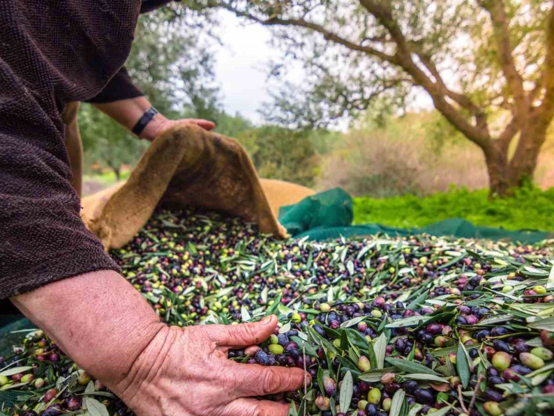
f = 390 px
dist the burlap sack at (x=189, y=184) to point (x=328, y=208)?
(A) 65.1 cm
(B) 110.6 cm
(A) 65.1 cm
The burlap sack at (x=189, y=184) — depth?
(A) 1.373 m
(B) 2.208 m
(A) 1.373 m
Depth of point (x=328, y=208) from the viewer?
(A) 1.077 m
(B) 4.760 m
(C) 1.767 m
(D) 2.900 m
(C) 1.767 m
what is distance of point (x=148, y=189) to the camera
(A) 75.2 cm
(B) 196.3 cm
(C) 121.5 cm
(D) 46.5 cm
(C) 121.5 cm
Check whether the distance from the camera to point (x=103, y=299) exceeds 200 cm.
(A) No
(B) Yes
(A) No
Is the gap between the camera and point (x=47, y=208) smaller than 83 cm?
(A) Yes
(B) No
(A) Yes
